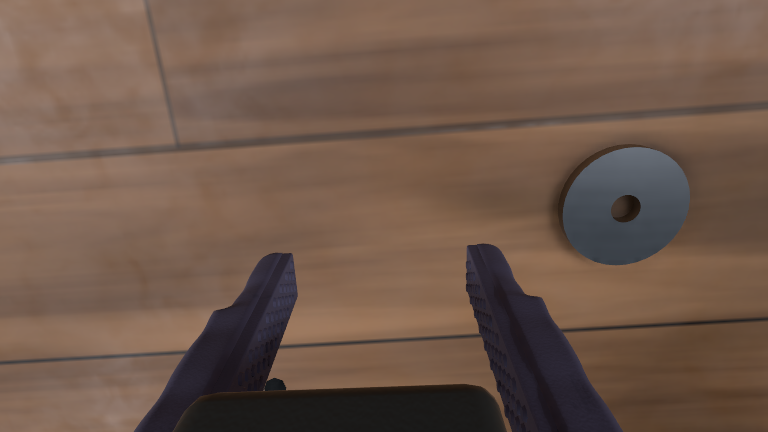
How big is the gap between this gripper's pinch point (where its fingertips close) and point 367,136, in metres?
0.111

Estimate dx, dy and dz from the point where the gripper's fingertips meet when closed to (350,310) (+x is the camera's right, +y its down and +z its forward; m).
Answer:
(-0.019, 0.039, 0.129)

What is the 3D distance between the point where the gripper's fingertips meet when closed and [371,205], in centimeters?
10.9

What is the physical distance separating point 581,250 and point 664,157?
6.4 centimetres

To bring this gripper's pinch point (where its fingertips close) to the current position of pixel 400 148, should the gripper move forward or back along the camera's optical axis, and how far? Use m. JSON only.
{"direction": "forward", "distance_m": 0.094}

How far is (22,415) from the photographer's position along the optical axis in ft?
1.072

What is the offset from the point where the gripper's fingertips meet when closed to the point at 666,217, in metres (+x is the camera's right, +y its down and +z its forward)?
(0.156, -0.018, 0.098)

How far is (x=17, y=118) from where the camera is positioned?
0.258m

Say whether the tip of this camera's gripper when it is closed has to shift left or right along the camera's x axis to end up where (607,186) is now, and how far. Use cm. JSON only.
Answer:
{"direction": "right", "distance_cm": 12.1}

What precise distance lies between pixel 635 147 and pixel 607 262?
66 mm

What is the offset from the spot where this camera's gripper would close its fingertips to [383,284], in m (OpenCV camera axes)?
(0.001, 0.022, 0.123)

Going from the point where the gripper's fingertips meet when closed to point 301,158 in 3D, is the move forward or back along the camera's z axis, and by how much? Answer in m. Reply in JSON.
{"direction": "forward", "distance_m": 0.097}

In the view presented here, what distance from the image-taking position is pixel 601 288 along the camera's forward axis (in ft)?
0.951

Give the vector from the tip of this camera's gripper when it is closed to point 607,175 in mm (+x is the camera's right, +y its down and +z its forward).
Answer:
(120, -40, 90)

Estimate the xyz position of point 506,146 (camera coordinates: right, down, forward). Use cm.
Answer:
(6.6, -3.7, 26.1)

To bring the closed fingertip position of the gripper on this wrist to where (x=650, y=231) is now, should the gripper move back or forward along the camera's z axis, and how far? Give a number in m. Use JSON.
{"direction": "forward", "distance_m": 0.101}

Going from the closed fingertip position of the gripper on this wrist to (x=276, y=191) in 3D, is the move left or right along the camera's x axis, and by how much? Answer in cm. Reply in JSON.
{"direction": "left", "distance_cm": 5.9}

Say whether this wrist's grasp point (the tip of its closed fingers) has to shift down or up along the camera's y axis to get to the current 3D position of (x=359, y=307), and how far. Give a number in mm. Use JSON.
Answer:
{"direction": "down", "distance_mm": 37}

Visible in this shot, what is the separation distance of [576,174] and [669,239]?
2.62 inches

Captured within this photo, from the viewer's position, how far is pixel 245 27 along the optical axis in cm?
24.2
